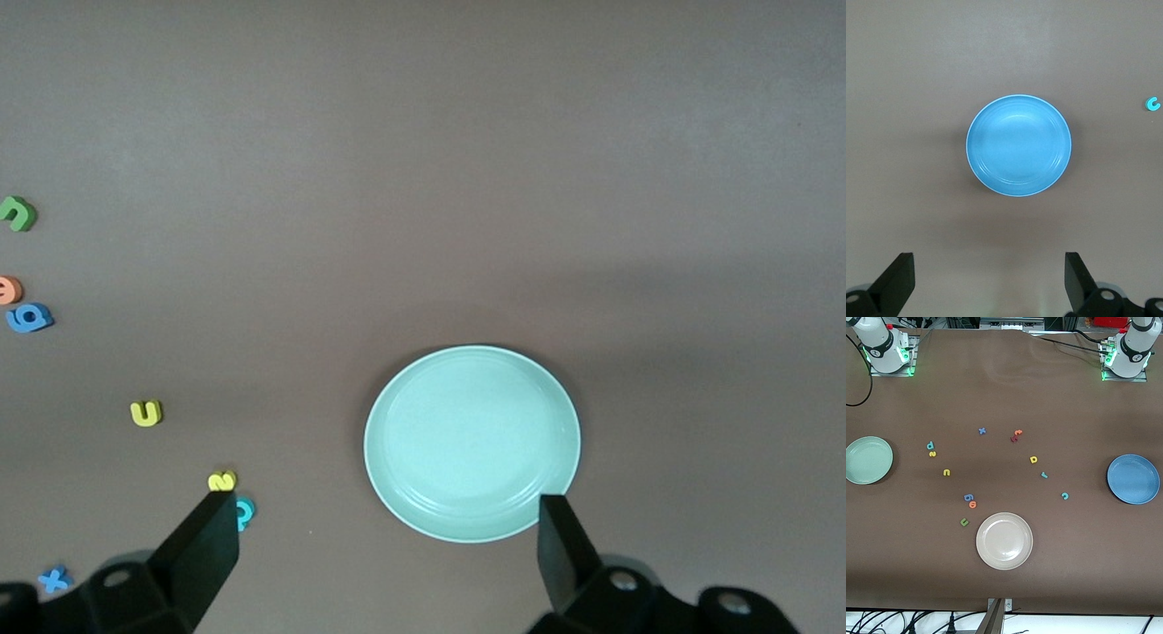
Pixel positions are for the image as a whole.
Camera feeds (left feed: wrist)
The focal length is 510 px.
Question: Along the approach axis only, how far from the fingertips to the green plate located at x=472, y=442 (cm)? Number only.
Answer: 31.5

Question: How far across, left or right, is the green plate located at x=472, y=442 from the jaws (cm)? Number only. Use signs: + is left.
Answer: -5.8

